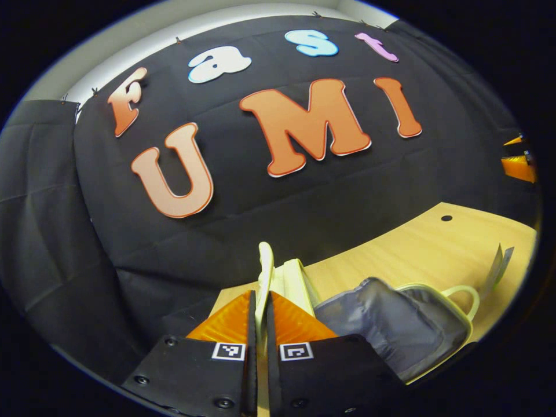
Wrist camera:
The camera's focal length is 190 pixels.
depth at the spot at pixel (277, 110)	51.7 cm
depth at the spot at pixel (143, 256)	61.9 cm
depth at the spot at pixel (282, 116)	52.3 cm
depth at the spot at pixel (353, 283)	51.9 cm
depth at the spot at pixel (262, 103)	51.0 cm
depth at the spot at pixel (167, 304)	62.7 cm
